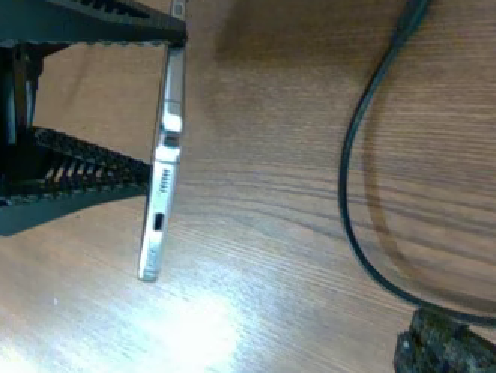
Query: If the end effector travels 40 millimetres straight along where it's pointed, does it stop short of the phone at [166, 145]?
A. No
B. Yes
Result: B.
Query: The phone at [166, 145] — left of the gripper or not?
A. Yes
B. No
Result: A.
